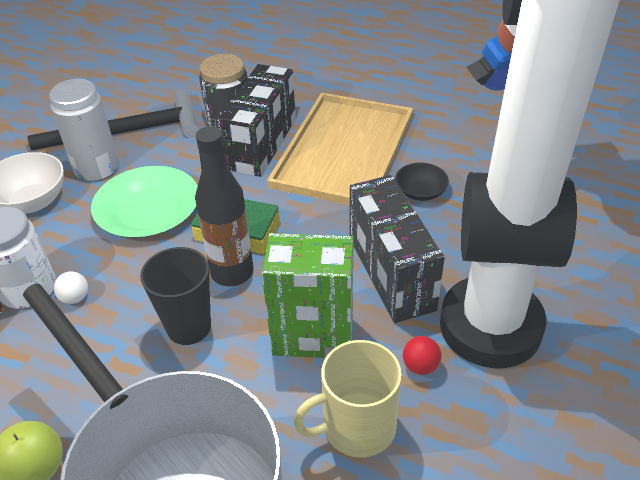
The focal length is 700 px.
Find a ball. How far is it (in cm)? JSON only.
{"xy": [70, 287], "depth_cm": 90.8}
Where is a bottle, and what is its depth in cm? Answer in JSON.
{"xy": [222, 213], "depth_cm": 85.7}
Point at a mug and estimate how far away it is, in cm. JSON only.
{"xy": [356, 384], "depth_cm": 80.8}
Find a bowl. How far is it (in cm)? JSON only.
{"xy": [30, 181], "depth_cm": 110.7}
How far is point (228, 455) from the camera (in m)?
0.769
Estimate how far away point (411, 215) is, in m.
0.889
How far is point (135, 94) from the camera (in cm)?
129.2
